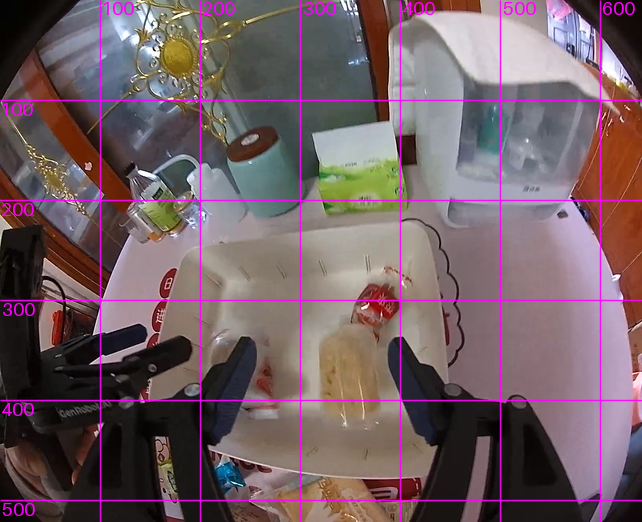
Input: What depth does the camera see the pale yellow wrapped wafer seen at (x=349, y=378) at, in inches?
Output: ~9.4 inches.
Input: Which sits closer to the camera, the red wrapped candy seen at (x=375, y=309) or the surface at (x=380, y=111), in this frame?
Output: The red wrapped candy seen at (x=375, y=309).
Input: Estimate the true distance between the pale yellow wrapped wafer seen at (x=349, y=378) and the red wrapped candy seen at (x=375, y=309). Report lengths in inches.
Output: ~3.2 inches.
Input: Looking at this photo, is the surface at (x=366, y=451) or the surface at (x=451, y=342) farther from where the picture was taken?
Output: The surface at (x=451, y=342).
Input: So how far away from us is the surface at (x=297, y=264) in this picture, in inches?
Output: ~12.7 inches.
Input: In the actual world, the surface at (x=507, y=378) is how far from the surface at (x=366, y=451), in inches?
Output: ~7.4 inches.
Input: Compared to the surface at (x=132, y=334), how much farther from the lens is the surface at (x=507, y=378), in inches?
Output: ~1.5 inches.
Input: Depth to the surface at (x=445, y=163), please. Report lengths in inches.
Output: ~9.4 inches.
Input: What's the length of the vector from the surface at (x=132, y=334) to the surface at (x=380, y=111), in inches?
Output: ~18.7 inches.
